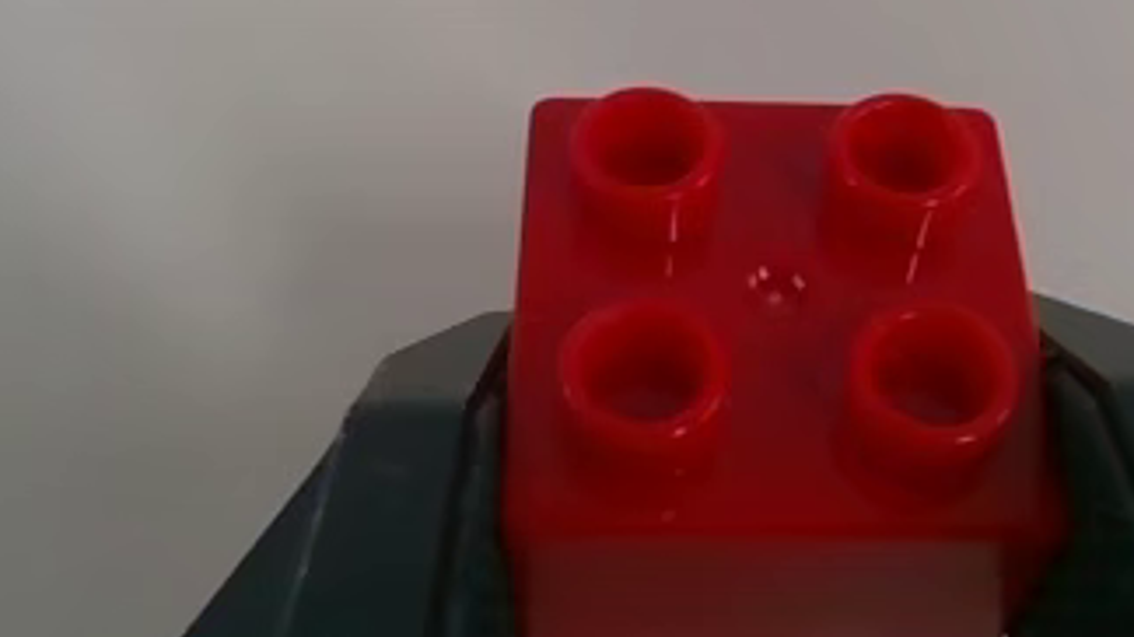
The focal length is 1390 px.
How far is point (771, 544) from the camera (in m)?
0.074
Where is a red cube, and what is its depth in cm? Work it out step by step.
Pixel: (775, 397)
Edge pixels: (509, 414), (1044, 414)
Span in the image = 1044 - 509 = 535 px
True span ≈ 3.0 cm
Distance from the camera = focal length × true span / span in the image = 1390 × 3.0 / 535 = 7.8 cm
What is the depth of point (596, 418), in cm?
7.2
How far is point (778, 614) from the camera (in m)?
0.081
